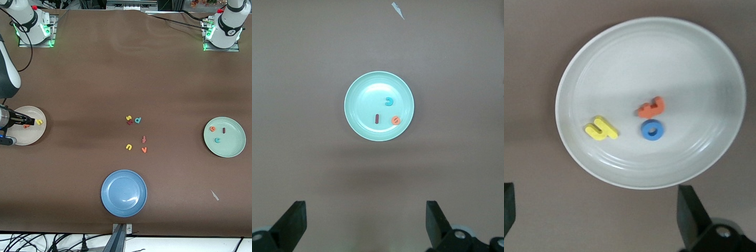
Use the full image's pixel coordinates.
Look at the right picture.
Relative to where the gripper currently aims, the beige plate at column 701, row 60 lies 10.0 centimetres right and 7.5 centimetres up.
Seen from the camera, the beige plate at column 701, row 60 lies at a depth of 28.7 centimetres.
